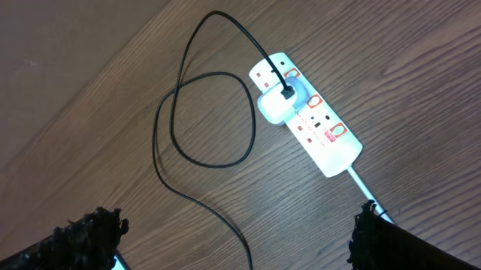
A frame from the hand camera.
| the white plastic power strip located at (333, 146) lateral side | Right |
